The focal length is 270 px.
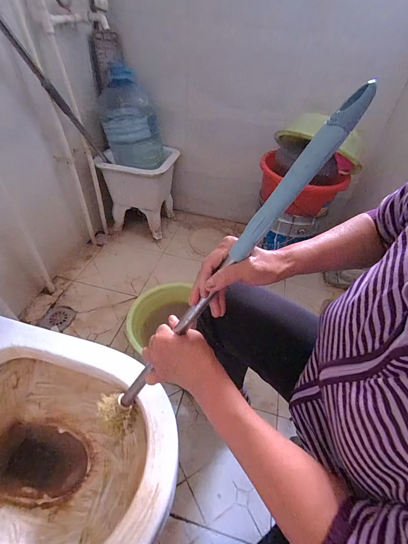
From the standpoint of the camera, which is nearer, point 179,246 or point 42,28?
point 42,28

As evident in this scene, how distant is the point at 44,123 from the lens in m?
0.89

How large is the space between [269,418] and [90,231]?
1043 millimetres

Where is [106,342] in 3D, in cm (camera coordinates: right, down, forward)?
(-33.9, 24.3, 92.2)

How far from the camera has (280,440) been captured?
27.3cm

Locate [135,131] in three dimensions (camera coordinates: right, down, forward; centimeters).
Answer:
(-27.7, -57.1, 107.9)

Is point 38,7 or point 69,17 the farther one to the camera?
point 69,17

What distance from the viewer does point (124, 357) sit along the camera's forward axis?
49.9 centimetres

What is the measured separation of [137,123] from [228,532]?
51.94 inches

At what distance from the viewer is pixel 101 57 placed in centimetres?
98.7

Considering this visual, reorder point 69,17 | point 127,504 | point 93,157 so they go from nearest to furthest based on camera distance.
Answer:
1. point 127,504
2. point 69,17
3. point 93,157

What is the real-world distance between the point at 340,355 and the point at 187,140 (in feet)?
3.85

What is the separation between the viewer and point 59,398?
557mm

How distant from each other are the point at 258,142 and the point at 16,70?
96.5 centimetres

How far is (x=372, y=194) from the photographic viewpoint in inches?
42.03

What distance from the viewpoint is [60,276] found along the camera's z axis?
3.626ft

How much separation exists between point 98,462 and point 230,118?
1257mm

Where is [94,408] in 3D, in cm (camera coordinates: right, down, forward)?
(-22.9, 28.4, 55.4)

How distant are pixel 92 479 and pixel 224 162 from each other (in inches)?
51.85

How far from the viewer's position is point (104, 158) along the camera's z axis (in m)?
1.12

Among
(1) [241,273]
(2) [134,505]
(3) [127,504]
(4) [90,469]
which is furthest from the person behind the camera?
(4) [90,469]

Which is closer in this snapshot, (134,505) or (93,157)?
(134,505)

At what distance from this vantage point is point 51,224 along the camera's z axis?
1035mm
